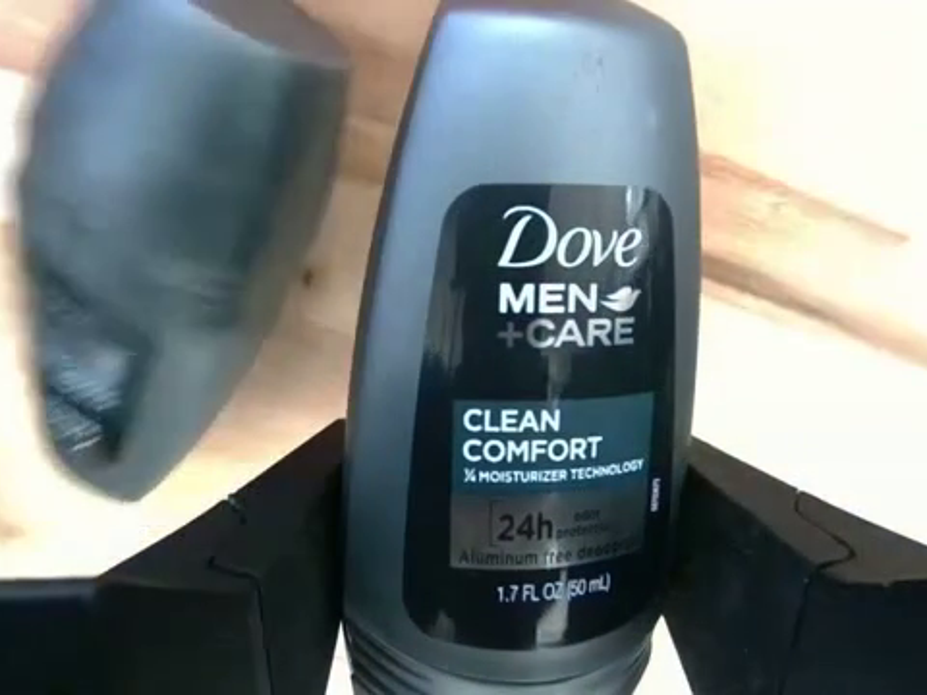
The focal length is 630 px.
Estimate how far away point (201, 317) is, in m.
0.10
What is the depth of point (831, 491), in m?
0.15
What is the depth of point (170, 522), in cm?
16.4
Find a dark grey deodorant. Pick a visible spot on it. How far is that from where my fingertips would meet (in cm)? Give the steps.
Where the fingertips would meet: pixel (506, 456), depth ≈ 10.9 cm
Dark grey deodorant: pixel (505, 367), depth ≈ 7.0 cm
Ahead = object depth - fingertip depth = 7.0 - 10.9 = -3.9 cm
Right of the fingertips ≈ -0.4 cm
Down from the fingertips ≈ -1.6 cm
Distance = sqrt(ahead^2 + right^2 + down^2) = sqrt((-3.9)^2 + (-0.4)^2 + (-1.6)^2) = 4.2 cm
